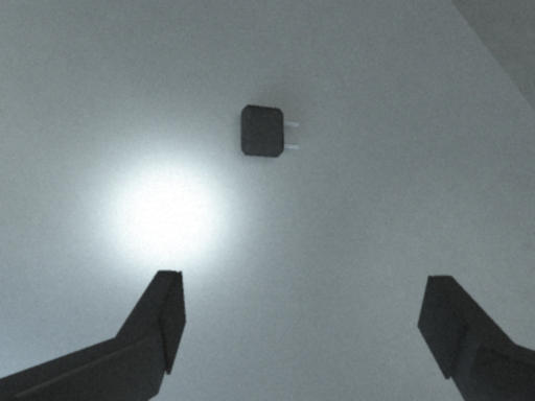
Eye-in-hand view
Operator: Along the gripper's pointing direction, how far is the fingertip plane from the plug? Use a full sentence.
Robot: The axial distance from the jaws to the plug is 20.8 centimetres.
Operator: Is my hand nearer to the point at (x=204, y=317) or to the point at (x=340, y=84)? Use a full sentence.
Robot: Comparing distances from the fingertips to the point at (x=204, y=317) and to the point at (x=340, y=84), the shorter one belongs to the point at (x=204, y=317).
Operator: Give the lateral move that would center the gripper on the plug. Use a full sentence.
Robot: The lateral shift required before the jaws line up with the plug is 1.2 centimetres left.
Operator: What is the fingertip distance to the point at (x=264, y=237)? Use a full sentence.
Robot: The distance separating the point at (x=264, y=237) from the fingertips is 20.2 centimetres.
